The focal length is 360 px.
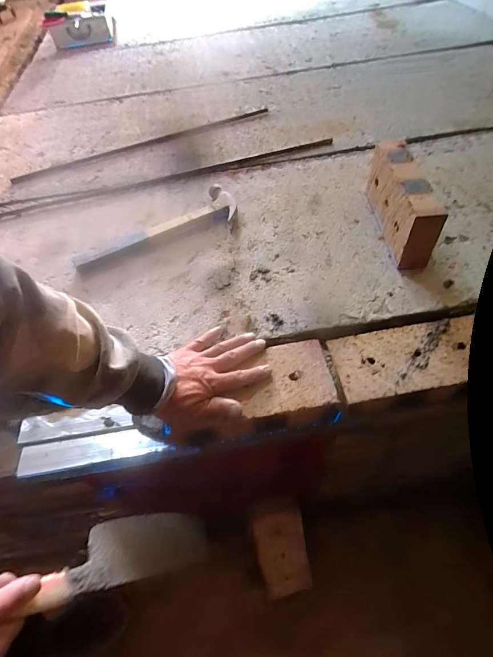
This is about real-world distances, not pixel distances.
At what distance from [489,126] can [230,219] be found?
0.738m

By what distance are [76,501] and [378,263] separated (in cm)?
68.4

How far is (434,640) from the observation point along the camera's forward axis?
0.778m

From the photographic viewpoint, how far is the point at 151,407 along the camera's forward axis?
44.9cm

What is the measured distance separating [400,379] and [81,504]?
60.2cm

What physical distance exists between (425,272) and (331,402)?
0.307 metres

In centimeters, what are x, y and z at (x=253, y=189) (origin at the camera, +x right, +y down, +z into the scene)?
(1.5, -31.2, 81.6)

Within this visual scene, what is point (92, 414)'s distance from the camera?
55.6 centimetres

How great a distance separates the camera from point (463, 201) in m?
0.736

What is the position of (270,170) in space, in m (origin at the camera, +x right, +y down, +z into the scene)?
(0.056, -0.371, 0.858)

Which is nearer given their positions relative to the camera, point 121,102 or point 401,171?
point 401,171

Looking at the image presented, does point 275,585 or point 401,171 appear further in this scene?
point 275,585

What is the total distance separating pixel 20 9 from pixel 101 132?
4.746ft

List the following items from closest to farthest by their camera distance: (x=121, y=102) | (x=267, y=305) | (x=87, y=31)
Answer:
(x=267, y=305) → (x=121, y=102) → (x=87, y=31)

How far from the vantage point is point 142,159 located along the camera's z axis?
921 millimetres

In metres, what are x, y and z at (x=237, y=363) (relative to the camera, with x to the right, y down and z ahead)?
(-0.012, 0.049, 0.512)

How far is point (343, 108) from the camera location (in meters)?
1.021

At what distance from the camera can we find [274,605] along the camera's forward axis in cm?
88.8

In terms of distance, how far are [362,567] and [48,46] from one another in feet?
7.160

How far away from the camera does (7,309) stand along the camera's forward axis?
0.293 meters

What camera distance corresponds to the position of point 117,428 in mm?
542

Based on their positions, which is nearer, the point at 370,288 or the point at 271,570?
the point at 370,288

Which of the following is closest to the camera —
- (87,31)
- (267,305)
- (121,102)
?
(267,305)
